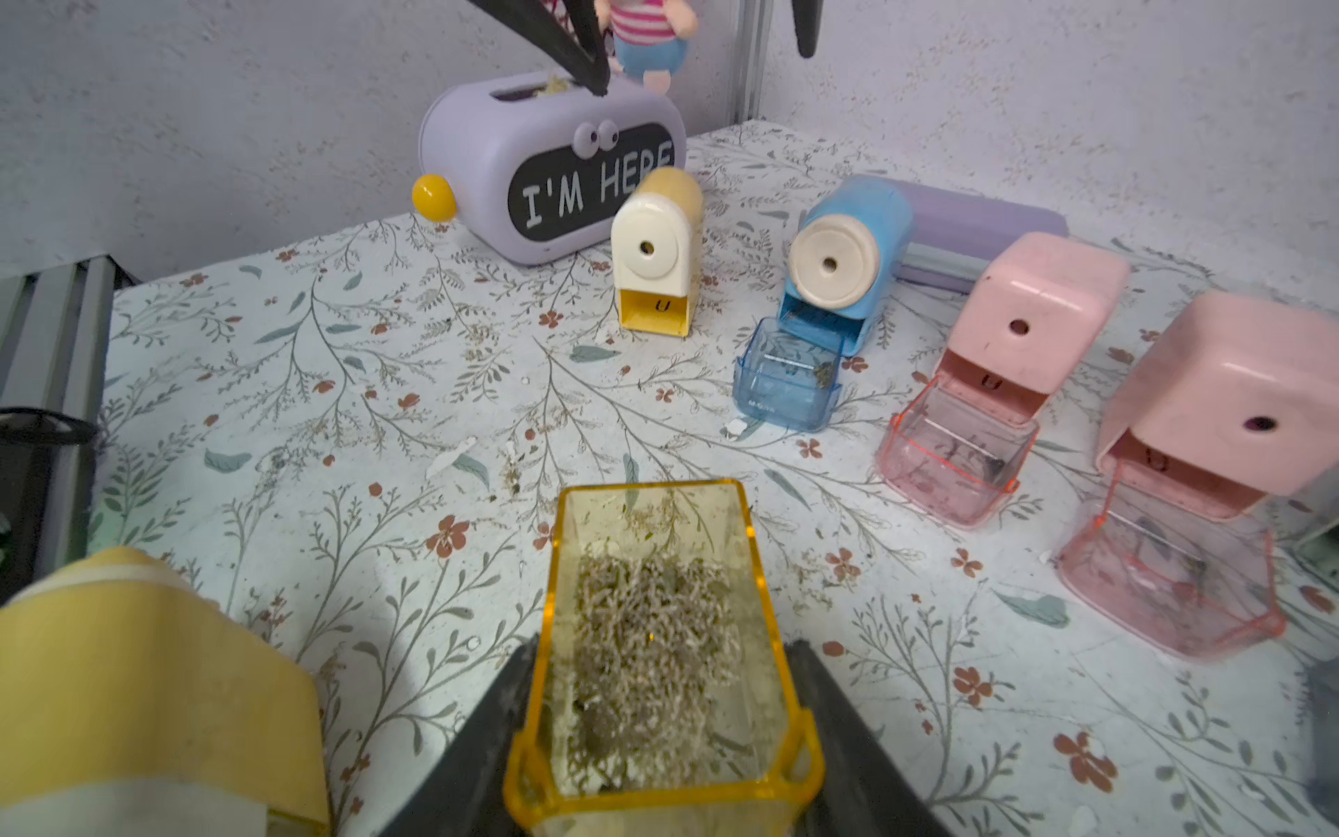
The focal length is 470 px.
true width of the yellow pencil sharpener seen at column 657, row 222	53mm
